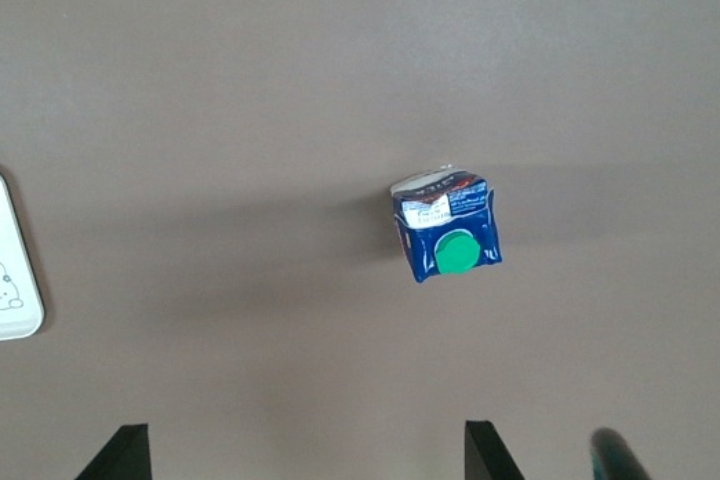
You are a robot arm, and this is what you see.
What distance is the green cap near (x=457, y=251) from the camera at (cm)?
39.6 centimetres.
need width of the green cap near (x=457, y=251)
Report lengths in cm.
3.4 centimetres.
